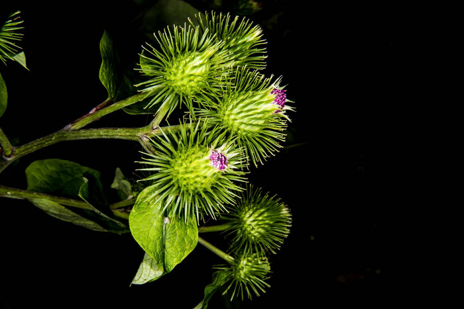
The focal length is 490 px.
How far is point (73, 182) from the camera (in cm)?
19.8
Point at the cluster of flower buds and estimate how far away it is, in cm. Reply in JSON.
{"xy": [218, 136], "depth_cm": 16.3}
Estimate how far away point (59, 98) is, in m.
0.21
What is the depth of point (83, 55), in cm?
21.4
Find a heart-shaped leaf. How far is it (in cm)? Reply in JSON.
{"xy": [161, 233], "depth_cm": 16.2}
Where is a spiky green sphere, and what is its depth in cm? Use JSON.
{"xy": [194, 172], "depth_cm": 15.4}
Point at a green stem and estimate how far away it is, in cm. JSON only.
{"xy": [103, 111], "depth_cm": 16.6}
